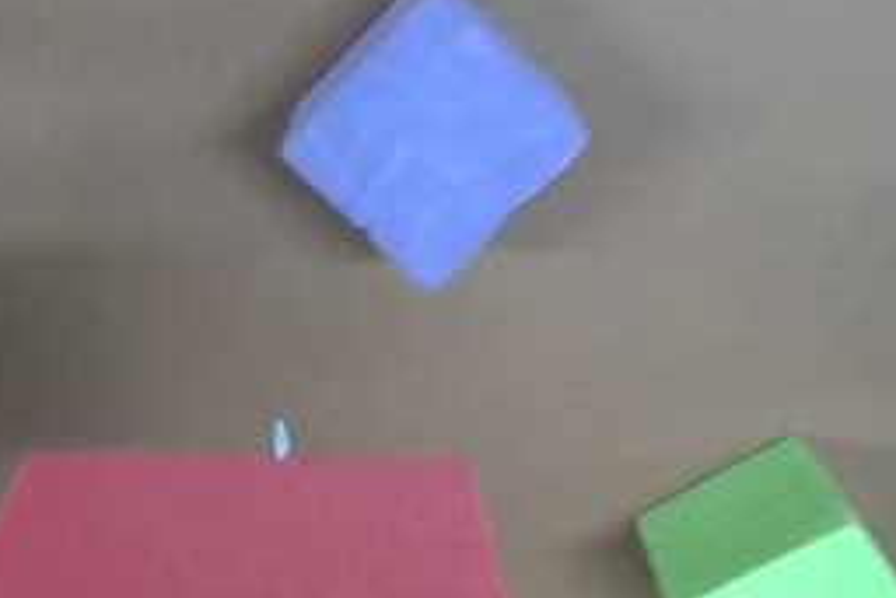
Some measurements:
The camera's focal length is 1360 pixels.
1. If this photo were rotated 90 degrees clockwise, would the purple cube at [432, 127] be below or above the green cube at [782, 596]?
above
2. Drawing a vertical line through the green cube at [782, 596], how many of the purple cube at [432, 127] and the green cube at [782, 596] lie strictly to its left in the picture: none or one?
one
